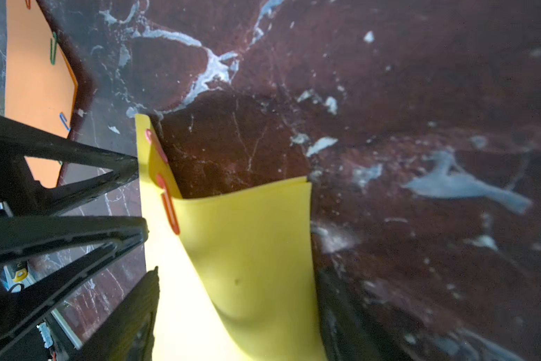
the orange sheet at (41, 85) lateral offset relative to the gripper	Left by 0.186 m.
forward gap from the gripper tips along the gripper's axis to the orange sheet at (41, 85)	0.159 m.
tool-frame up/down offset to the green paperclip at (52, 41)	Up by 0.075 m.
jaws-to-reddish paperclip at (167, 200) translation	Left by 0.039 m, then up by 0.008 m, then forward by 0.039 m.
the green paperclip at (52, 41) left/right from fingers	Left by 0.147 m.
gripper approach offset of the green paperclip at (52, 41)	0.138 m.
